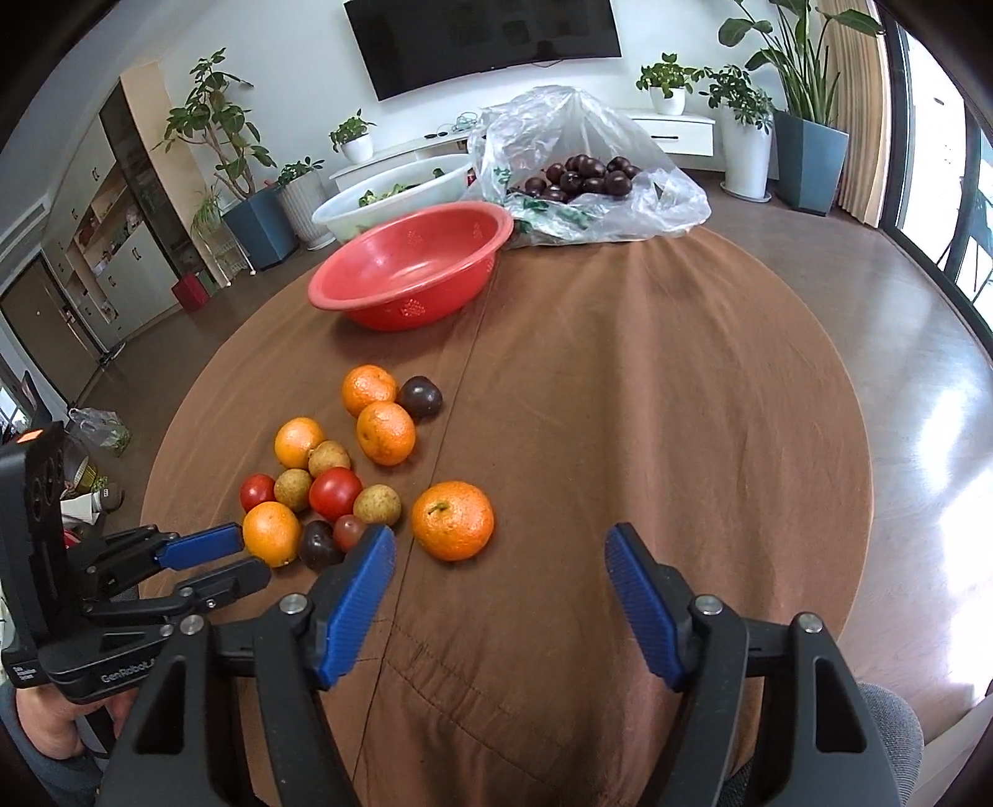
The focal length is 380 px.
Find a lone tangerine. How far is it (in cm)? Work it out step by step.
Location: (452, 519)
Edge pixels: (411, 528), (494, 515)
Size in the image = sqrt((494 - 411)^2 + (528 - 515)^2) = 84 px
True size: about 4.0 cm
Depth = focal length * true size / size in the image = 380 * 4.0 / 84 = 18.1 cm
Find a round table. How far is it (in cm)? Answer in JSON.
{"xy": [683, 403], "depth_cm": 20.9}
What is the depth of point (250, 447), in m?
0.273
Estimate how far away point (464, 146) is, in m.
1.779
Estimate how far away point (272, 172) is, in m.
1.715
